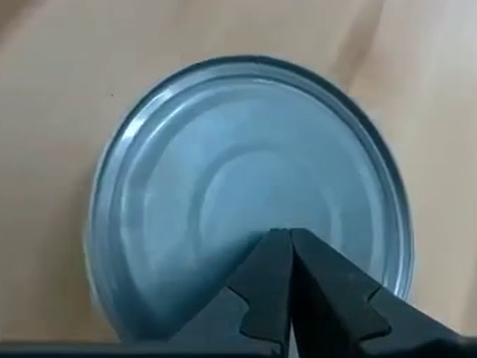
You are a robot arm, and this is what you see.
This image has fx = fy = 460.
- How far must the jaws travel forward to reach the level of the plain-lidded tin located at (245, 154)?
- 1.8 cm
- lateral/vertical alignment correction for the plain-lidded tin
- 1.2 cm left and 1.9 cm up
